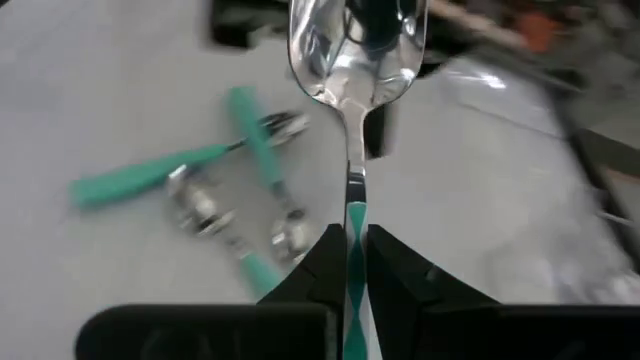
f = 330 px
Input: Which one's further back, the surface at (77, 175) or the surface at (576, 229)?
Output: The surface at (576, 229)
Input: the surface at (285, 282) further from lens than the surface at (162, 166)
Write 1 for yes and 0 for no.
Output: 0
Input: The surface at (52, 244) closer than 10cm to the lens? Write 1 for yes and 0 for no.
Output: 0
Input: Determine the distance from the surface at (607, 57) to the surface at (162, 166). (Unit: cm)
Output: 65.3cm
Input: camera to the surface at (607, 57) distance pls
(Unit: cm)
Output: 50.4cm
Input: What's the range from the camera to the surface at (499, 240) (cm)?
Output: 34.0cm
